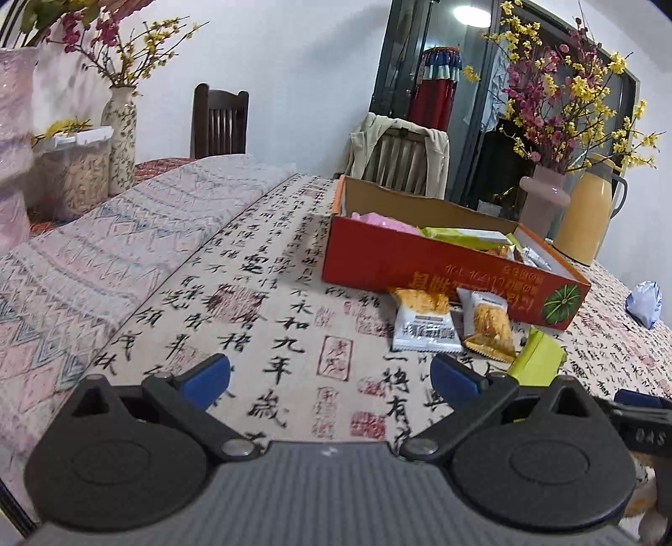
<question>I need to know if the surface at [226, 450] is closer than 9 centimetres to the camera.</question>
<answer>yes</answer>
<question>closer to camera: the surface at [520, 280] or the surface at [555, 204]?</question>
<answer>surface at [520, 280]</answer>
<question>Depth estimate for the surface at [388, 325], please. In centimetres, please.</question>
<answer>27.0</answer>
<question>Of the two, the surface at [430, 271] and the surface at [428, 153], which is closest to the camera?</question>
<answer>surface at [430, 271]</answer>
